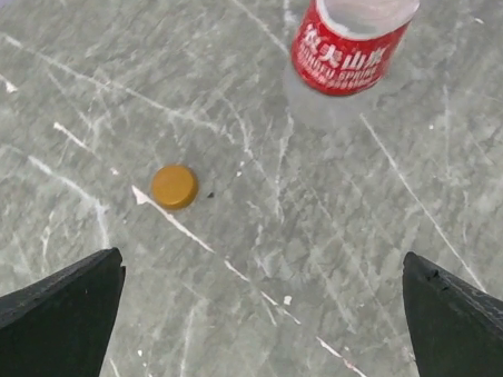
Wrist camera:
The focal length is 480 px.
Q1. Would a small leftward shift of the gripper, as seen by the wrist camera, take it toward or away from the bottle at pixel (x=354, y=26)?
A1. away from

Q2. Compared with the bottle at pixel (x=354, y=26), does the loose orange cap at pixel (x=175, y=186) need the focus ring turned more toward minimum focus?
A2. no

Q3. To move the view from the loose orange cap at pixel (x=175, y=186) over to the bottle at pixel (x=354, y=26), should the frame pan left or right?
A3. right

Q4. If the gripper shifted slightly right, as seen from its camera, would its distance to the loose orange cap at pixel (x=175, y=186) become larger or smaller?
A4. larger

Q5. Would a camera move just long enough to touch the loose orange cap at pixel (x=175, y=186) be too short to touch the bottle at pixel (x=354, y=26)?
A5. no

